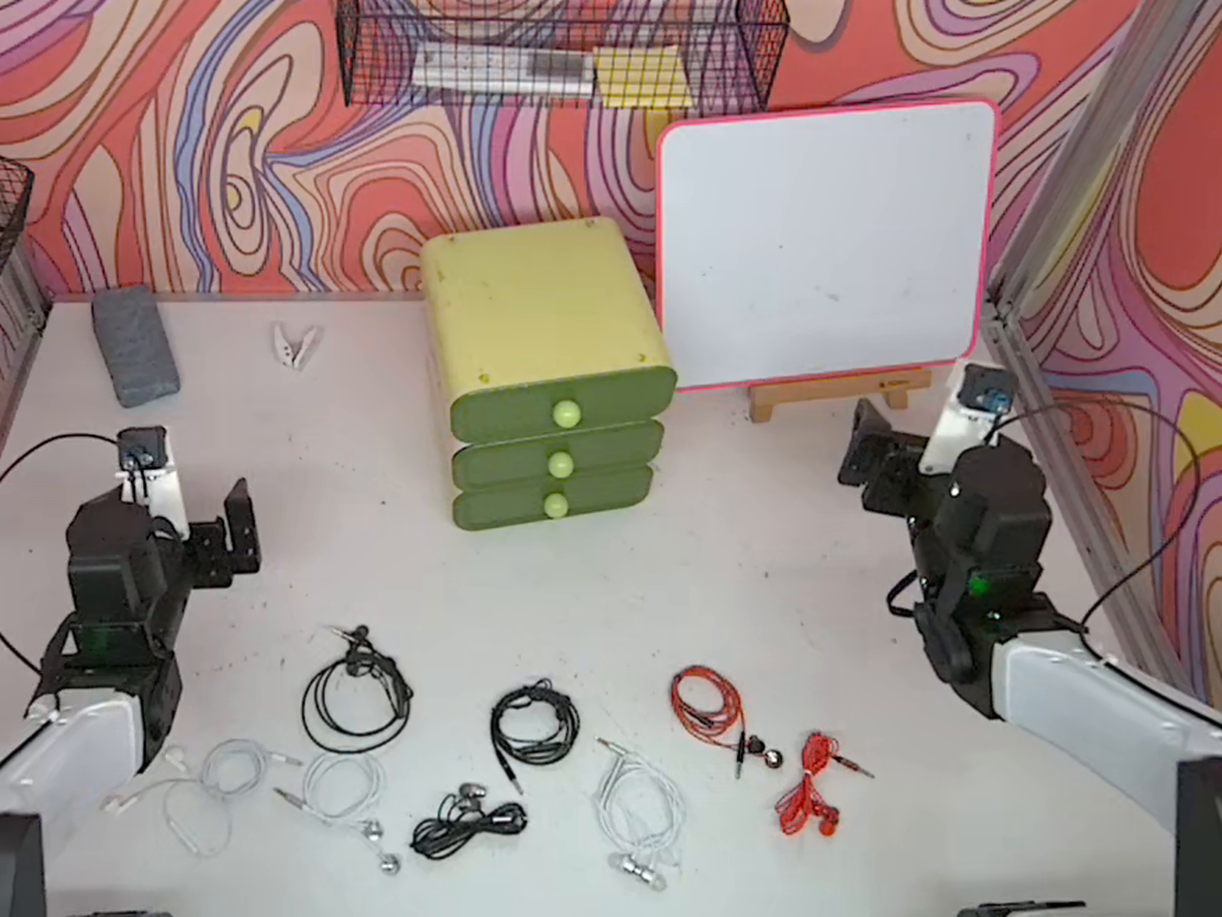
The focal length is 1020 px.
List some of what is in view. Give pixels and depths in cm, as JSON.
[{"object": "red earphones coiled", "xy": [709, 707], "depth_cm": 90.9}, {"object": "top green drawer", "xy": [648, 395], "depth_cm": 87.5}, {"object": "middle green drawer", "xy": [616, 448], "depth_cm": 93.4}, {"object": "yellow green drawer cabinet", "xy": [555, 375], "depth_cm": 86.2}, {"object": "bottom green drawer", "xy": [591, 495], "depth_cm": 100.5}, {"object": "red earphones bundled", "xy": [801, 807], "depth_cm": 83.2}]
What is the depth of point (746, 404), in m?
1.099
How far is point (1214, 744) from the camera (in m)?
0.487
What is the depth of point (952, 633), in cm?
67.7
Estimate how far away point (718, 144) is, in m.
0.982
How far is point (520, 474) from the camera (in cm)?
93.9
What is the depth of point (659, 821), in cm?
84.5
